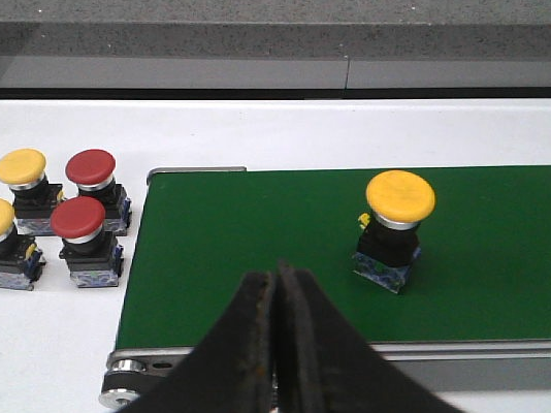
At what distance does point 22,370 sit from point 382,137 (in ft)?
1.27

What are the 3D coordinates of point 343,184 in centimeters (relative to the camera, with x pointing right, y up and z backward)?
(5.3, 1.7, -39.5)

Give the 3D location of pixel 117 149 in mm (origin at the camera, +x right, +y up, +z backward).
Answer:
(-164, 59, -522)

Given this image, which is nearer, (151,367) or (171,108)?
(151,367)

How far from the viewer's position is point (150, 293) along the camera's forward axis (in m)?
0.33

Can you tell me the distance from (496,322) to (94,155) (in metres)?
0.32

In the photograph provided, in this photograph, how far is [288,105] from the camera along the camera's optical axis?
1.871 ft

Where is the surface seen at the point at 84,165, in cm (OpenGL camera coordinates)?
(-15.1, 3.2, -39.9)

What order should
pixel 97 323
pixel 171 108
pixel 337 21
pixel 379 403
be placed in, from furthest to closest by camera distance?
pixel 171 108, pixel 337 21, pixel 97 323, pixel 379 403

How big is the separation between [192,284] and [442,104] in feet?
1.23

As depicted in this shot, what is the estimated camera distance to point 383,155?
1.692 ft

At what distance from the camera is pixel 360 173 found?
0.40 meters

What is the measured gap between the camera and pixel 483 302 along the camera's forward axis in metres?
0.33

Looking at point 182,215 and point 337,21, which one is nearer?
point 182,215

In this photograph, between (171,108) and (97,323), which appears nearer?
(97,323)

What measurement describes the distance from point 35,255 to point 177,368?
376mm

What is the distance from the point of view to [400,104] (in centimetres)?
57.0

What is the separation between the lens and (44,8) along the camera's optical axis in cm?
52.4

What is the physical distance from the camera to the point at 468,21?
0.51 metres

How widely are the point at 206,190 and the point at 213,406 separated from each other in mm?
332

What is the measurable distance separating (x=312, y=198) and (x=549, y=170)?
0.626 feet

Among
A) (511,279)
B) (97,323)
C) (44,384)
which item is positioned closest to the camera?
(511,279)

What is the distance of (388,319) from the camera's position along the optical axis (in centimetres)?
31.7
